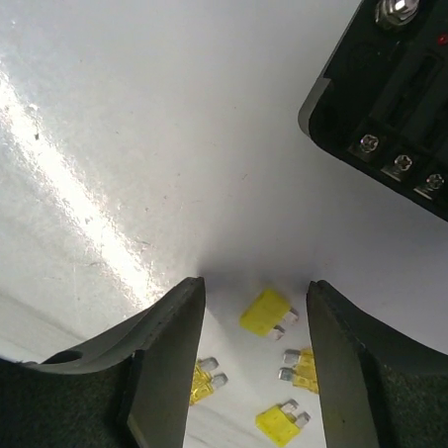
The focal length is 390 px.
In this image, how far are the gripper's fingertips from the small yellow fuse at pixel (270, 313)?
approx. 15mm
